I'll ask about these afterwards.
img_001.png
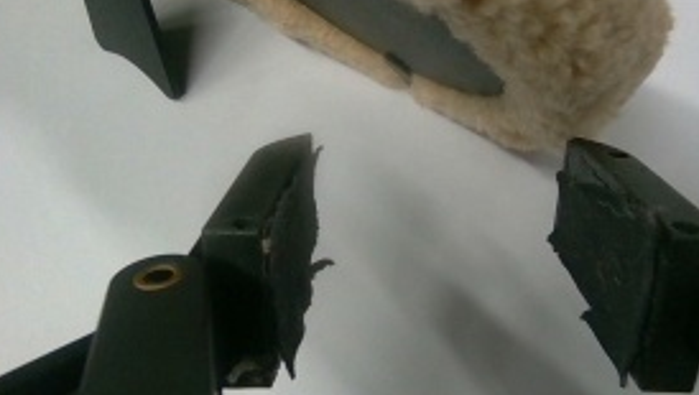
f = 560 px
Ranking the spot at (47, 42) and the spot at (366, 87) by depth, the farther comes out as the spot at (47, 42).
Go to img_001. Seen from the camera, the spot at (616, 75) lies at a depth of 9.7 cm.
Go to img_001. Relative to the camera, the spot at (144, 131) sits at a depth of 19.1 cm.
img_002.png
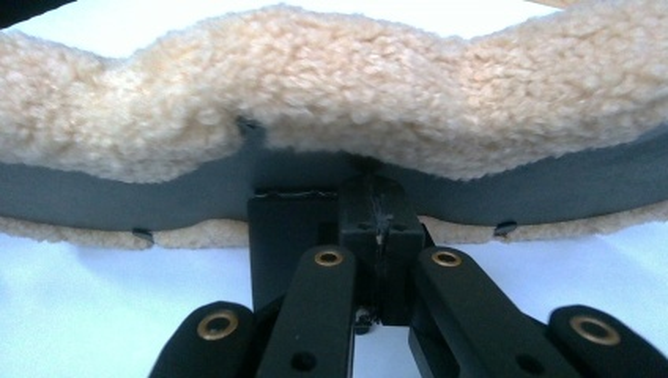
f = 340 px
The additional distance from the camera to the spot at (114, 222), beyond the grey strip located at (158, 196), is 3.8 cm.
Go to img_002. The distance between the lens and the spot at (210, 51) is 6.9 cm.
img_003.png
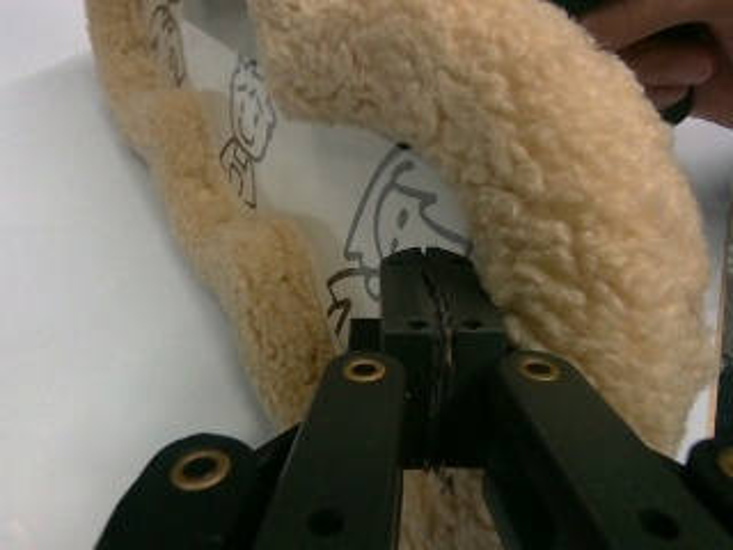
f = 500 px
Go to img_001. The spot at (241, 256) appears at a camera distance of 7.2 cm.
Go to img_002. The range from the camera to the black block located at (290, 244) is 13.2 cm.
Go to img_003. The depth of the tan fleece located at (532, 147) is 8.1 cm.
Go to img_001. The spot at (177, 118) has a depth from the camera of 18.9 cm.
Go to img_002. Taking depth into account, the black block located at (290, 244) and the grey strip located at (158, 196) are 5.5 cm apart.
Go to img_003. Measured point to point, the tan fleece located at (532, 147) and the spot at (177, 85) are 17.7 cm apart.
